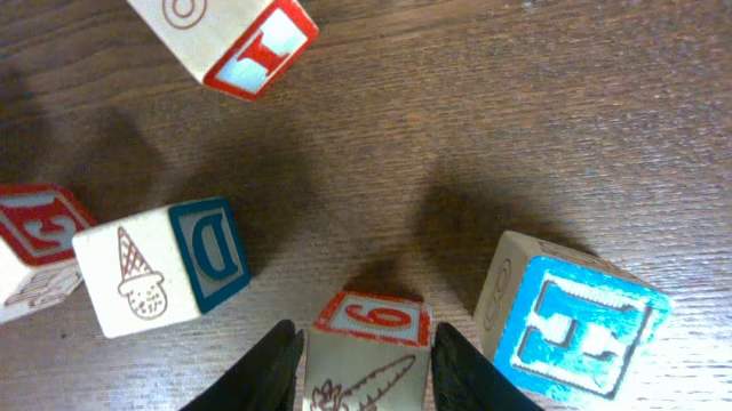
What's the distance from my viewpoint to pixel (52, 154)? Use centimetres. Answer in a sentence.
From where the picture was taken, pixel (52, 154) is about 13.2 centimetres away.

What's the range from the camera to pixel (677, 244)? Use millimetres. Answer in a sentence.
The distance from the camera to pixel (677, 244) is 102 millimetres.

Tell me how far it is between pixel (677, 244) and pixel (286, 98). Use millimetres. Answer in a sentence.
From pixel (677, 244) to pixel (286, 98) it is 121 millimetres.

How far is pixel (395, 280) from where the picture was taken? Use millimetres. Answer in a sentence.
From where the picture was taken, pixel (395, 280) is about 116 millimetres away.

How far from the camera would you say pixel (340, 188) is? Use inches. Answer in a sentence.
The distance from the camera to pixel (340, 188) is 4.6 inches.

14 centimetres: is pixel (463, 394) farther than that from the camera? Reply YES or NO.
NO

